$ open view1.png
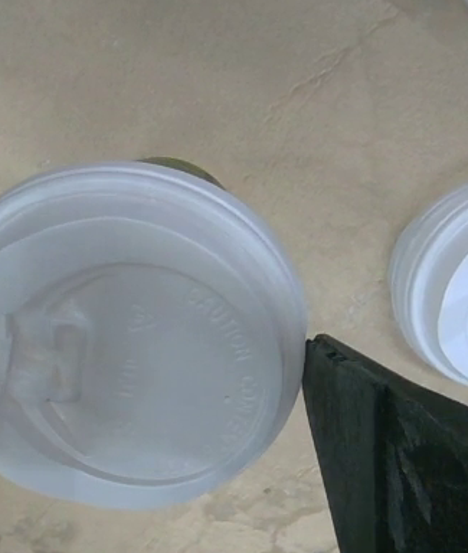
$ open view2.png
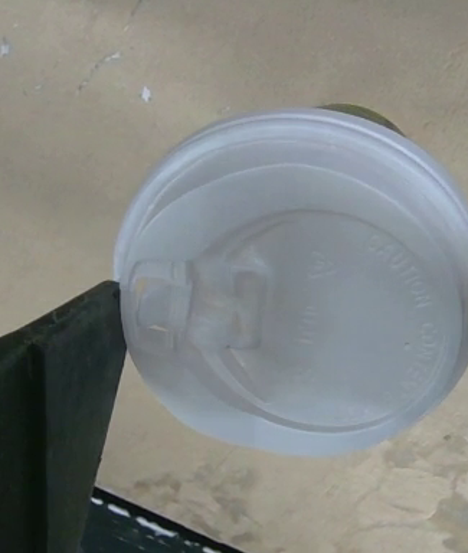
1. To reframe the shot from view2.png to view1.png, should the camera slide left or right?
right
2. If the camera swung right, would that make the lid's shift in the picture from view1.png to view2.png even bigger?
no
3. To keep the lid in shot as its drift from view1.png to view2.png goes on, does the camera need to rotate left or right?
right
